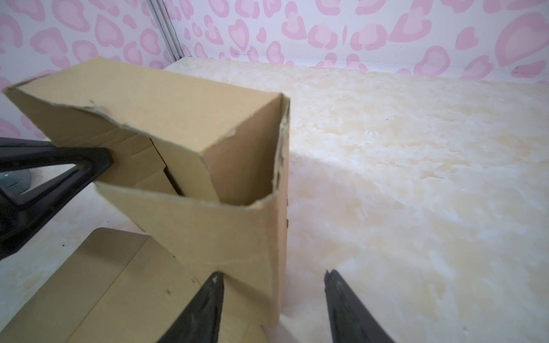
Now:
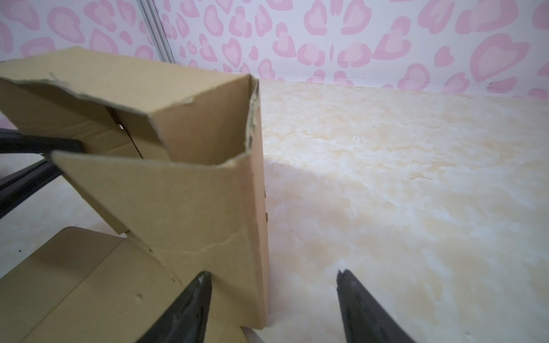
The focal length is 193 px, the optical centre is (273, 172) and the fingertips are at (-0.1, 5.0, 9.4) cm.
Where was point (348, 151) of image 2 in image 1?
[360, 147]
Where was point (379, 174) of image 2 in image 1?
[390, 172]
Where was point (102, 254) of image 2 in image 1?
[135, 251]
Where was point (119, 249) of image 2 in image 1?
[146, 247]
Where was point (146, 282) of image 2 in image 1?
[173, 281]
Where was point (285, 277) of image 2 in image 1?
[300, 274]
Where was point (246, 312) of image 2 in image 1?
[265, 315]
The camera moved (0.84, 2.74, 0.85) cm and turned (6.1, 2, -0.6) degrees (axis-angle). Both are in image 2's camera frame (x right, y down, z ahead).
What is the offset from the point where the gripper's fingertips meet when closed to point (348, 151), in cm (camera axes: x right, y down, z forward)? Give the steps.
Match in image 1: (360, 147)
Lens distortion: small
Without the rotation = (360, 147) rotated by (-6.1, -2, 0.6) degrees = (352, 169)
Parallax in y = 169 − 151 = 18 px
Pixels from centre = 169 − 172 = -3 px
Depth = (focal length × move down − pixels from centre × move ahead) ÷ parallax = (193 × 2.74 − (-3) × 0.85) ÷ 18 = (528.82 − (-2.55)) ÷ 18 = 531.37 ÷ 18 = 29.5 cm
Right of the camera ≈ 11.6 cm
Down from the camera ≈ -3.0 cm
Offset = (right, down, depth) − fingertips = (11.6, -3.0, 29.5) − (-0.1, 5.0, 9.4) = (11.7, -8.0, 20.1) cm
Would closing now pinch that exact spot? no
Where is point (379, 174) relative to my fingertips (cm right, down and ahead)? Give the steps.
Match in image 1: (390, 172)
Lens distortion: small
Without the rotation = (390, 172) rotated by (-6.1, -2, 0.6) degrees = (382, 194)
Parallax in y = 194 − 174 = 20 px
Pixels from centre = 194 − 172 = 22 px
Depth = (focal length × move down − pixels from centre × move ahead) ÷ parallax = (193 × 2.74 − 22 × 0.85) ÷ 20 = (528.82 − 18.7) ÷ 20 = 510.12 ÷ 20 = 25.5 cm
Right of the camera = (x − centre x) × depth ÷ focal length = (379 − 273) × 25.5 ÷ 193 = 14.0 cm
Down from the camera = (y − centre y) × depth ÷ focal length = (174 − 172) × 25.5 ÷ 193 = 0.3 cm
Offset = (right, down, depth) − fingertips = (14.0, 0.3, 25.5) − (-0.1, 5.0, 9.4) = (14.1, -4.7, 16.1) cm
Would closing now pinch that exact spot? no
